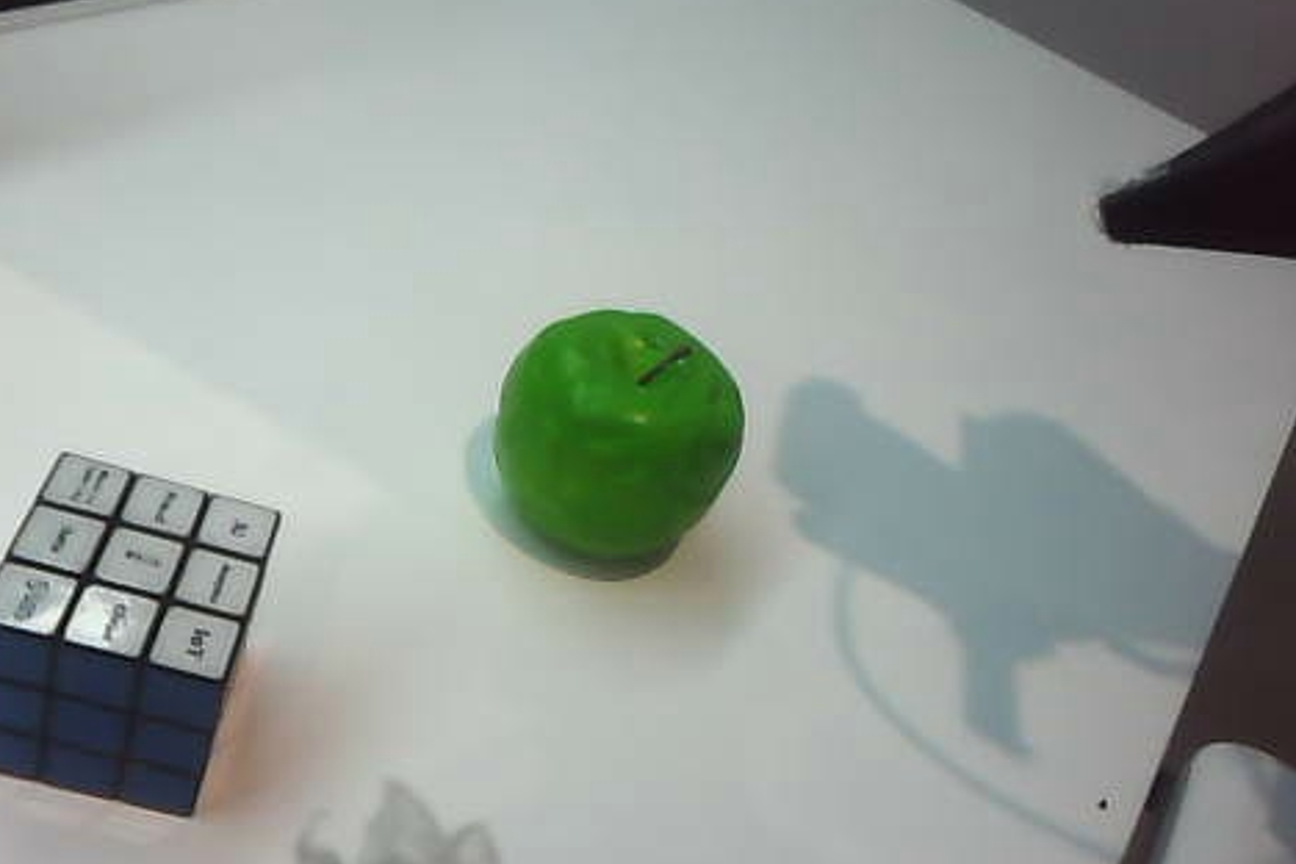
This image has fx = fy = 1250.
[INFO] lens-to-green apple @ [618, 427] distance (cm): 37.9
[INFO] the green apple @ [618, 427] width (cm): 8.1
